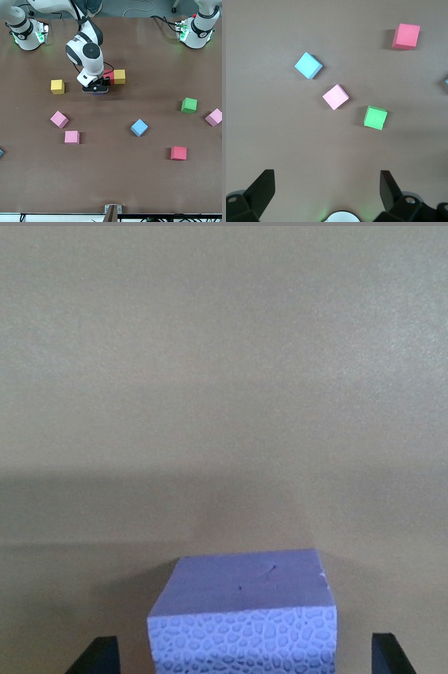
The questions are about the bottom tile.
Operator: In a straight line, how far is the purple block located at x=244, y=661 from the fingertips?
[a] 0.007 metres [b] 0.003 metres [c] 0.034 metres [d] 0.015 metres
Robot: [c]
